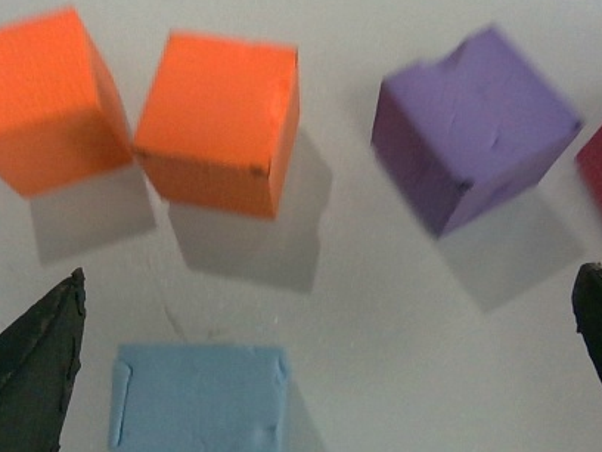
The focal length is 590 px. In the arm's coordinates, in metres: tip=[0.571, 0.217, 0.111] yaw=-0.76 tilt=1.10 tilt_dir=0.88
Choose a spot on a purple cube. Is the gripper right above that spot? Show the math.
Purple cube: at (472, 127)
Spot straight below the gripper: (318, 427)
Offset right in the picture ≈ 0.065 m
Offset up in the picture ≈ 0.098 m
Picture right, in the arm's axes = (cos(yaw), sin(yaw)) = (cos(-0.76), sin(-0.76)) = (0.725, -0.689)
Picture up, in the arm's axes = (-sin(yaw), cos(yaw)) = (0.689, 0.725)
Move = offset right × picture right + offset up × picture up = 0.065 × (0.725, -0.689) + 0.098 × (0.689, 0.725) = (0.115, 0.026) m
Goal = tip + move = (0.571, 0.217) + (0.115, 0.026) = (0.686, 0.243) m
Length of the move = √(0.115² + 0.026²) = 0.118 m
Lined up (within 0.02 m)? 0.118 ≥ 0.02, so no
